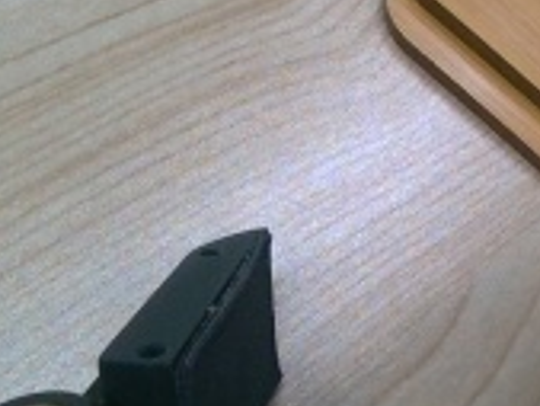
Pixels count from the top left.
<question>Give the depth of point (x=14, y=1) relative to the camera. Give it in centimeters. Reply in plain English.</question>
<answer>About 13.2 centimetres.</answer>
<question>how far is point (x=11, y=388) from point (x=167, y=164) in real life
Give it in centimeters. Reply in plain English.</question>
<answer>Roughly 4.1 centimetres.</answer>
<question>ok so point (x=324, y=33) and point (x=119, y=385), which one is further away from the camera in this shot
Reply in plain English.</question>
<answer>Point (x=324, y=33) is the farther one.</answer>
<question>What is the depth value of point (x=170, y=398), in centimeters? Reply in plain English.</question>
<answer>Point (x=170, y=398) sits about 6.6 centimetres away.</answer>
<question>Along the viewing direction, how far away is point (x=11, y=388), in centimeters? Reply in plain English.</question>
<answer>It's roughly 10.7 centimetres from the lens.</answer>
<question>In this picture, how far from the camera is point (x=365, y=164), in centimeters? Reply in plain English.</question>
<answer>The camera is 12.0 centimetres from point (x=365, y=164).</answer>
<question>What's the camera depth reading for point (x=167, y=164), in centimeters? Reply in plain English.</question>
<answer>I'd say 12.0 centimetres.</answer>
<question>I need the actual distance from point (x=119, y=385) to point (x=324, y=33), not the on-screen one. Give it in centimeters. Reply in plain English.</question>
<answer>I'd say 8.3 centimetres.</answer>
